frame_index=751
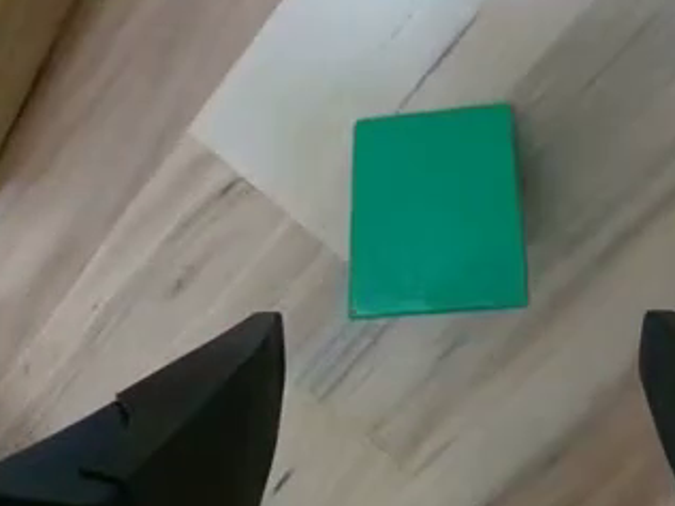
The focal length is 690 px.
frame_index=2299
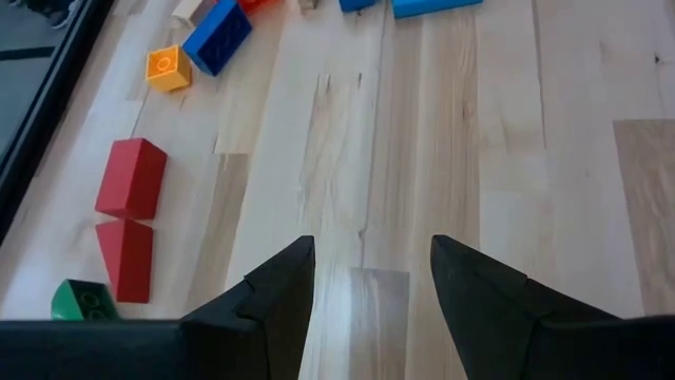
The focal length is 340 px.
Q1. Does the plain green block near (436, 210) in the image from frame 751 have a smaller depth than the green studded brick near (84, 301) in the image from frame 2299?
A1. Yes

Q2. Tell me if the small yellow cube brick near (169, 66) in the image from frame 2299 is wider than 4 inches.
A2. No

